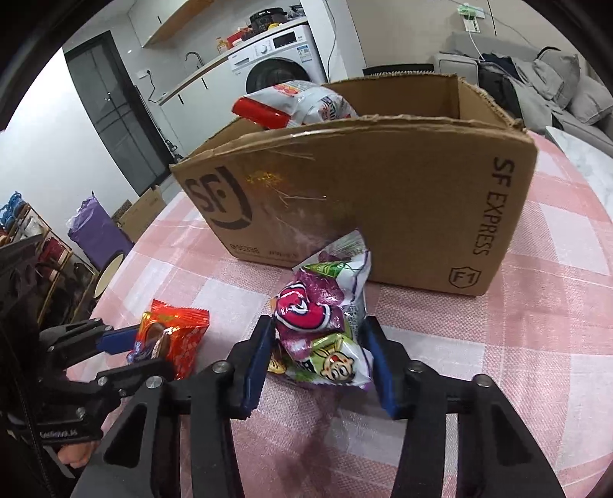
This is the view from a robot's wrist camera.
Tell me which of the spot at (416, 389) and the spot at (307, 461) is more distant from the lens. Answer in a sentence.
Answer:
In terms of distance to the camera, between the spot at (416, 389) and the spot at (307, 461) the larger belongs to the spot at (307, 461).
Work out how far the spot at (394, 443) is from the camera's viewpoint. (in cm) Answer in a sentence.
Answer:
From where the picture was taken, the spot at (394, 443) is about 9.8 cm away.
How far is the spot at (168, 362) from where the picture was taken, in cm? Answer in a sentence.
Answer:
Measured from the camera, the spot at (168, 362) is 12.7 cm away.
